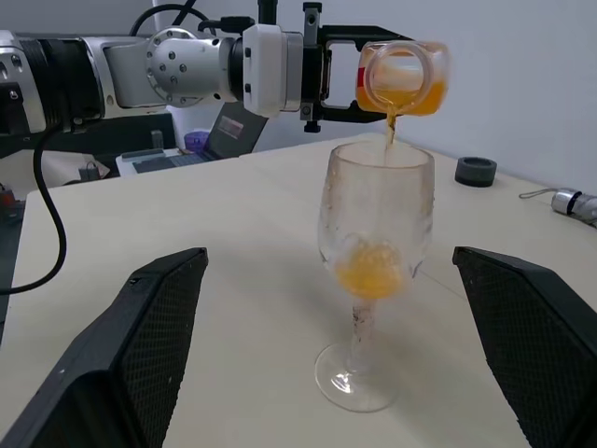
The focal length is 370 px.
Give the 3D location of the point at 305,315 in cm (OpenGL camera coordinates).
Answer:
(1.3, -8.3, -34.2)

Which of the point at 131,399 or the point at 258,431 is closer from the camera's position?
the point at 131,399

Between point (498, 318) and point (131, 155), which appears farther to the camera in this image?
point (131, 155)

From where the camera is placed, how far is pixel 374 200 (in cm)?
20.5

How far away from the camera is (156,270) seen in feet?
0.258

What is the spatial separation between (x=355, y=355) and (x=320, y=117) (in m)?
0.181

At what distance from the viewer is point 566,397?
6.2cm

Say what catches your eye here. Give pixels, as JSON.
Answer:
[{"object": "small black ring", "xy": [476, 170]}, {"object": "orange drink", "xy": [389, 131]}]

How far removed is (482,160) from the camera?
64.0 centimetres

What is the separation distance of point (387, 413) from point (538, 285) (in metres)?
0.216

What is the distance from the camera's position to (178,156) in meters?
1.029

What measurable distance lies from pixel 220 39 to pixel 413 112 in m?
0.155

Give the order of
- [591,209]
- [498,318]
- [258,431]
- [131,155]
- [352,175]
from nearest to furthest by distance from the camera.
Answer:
[498,318], [352,175], [258,431], [591,209], [131,155]

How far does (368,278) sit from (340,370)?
0.099 metres

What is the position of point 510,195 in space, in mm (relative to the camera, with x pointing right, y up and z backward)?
(352, 49, -585)

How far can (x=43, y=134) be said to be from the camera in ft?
0.872

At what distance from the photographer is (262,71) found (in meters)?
0.238

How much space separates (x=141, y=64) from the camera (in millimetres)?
283
